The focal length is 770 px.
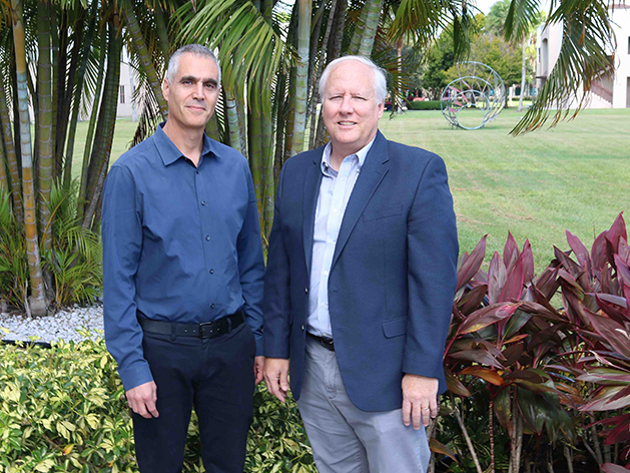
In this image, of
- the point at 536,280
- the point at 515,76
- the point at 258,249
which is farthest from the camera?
the point at 515,76

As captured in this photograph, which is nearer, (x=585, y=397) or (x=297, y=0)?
(x=585, y=397)

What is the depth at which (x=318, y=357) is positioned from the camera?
2.37 meters

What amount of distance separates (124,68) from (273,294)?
24244 millimetres

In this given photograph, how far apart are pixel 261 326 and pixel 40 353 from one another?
135cm

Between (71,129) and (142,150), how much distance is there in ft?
13.9

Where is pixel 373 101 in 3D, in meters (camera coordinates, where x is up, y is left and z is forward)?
(0.39, -0.17, 2.25)

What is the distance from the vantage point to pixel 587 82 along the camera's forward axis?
18.7 feet

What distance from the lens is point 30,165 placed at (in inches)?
216

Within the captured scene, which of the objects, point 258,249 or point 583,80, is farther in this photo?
point 583,80

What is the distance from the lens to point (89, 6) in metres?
5.66

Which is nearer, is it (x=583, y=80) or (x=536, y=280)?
(x=536, y=280)

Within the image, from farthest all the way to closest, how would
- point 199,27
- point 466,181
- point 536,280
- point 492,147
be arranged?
1. point 492,147
2. point 466,181
3. point 199,27
4. point 536,280

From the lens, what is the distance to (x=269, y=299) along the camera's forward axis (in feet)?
8.01

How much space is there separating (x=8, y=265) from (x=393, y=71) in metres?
3.51

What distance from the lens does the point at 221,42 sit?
4.07 metres

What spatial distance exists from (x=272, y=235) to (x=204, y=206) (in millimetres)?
239

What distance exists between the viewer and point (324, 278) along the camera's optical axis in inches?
91.6

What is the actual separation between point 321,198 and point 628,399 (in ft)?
3.77

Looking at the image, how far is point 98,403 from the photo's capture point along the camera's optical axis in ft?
9.59

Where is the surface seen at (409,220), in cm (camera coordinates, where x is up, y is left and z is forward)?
(4, -27, 220)

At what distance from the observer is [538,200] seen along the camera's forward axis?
13906mm

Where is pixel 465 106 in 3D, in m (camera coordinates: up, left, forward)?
(7.41, -8.53, 44.64)
